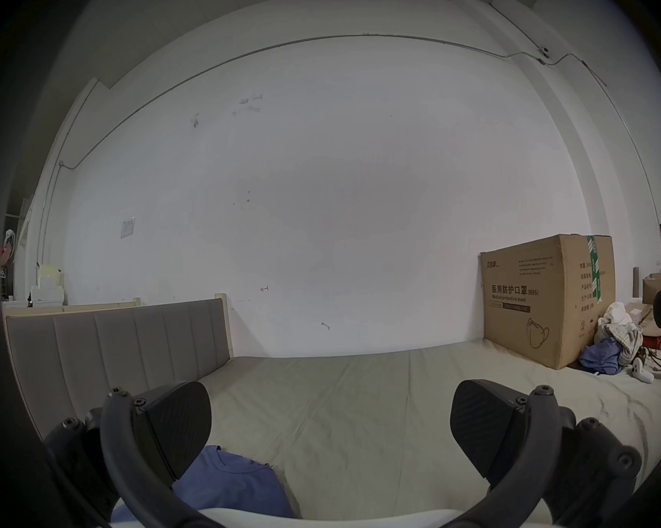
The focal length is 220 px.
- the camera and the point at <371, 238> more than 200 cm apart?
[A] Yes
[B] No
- B
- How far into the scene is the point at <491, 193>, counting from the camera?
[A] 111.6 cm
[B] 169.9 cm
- A
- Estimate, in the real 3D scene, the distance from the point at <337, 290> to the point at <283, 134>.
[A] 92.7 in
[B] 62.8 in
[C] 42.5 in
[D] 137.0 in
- C
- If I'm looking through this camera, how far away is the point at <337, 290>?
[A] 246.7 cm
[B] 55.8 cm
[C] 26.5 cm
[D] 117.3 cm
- D
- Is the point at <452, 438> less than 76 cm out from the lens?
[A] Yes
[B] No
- A
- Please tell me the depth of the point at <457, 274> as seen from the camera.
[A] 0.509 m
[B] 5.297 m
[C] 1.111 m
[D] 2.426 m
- C
